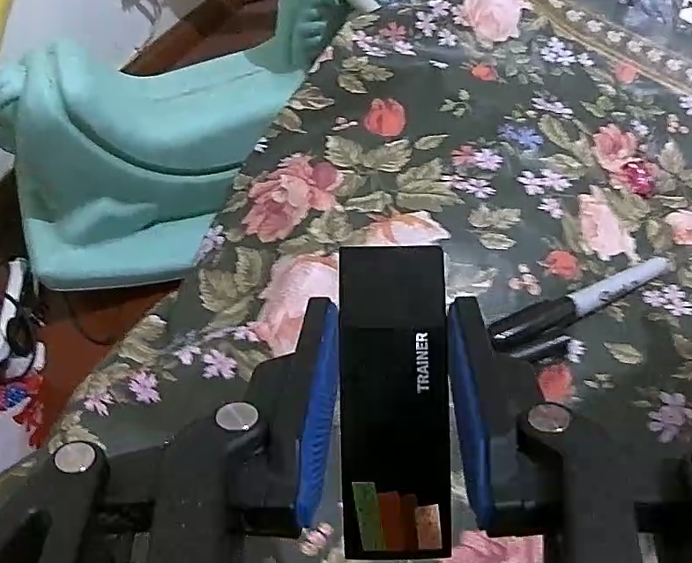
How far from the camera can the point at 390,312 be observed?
0.12 meters

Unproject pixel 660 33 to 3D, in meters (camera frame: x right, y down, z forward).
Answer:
(0.255, -0.192, 0.349)

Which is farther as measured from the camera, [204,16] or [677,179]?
[204,16]

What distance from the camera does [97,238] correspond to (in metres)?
0.66

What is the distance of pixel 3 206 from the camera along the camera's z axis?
0.73 meters

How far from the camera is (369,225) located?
0.24 m

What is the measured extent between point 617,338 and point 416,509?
182 millimetres

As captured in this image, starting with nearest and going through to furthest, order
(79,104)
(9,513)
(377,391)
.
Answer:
(9,513), (377,391), (79,104)

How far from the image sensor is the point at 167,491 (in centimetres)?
7.0

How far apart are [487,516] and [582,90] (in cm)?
34.4

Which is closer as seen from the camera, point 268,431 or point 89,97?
point 268,431

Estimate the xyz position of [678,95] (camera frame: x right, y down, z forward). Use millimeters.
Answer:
(254, -133, 338)

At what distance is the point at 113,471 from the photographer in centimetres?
7.9

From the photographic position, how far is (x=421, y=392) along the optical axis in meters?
0.11

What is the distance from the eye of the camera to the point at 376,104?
0.31 metres

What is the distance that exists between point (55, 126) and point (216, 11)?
622mm

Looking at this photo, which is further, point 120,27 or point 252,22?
point 252,22

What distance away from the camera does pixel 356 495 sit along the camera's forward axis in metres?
0.11

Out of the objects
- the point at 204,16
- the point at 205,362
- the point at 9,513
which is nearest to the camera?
the point at 9,513

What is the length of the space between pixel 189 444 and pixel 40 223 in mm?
679

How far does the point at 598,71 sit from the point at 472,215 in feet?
0.65

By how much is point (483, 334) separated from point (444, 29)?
28.2 centimetres

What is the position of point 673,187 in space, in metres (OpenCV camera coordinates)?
(0.216, -0.055, 0.306)
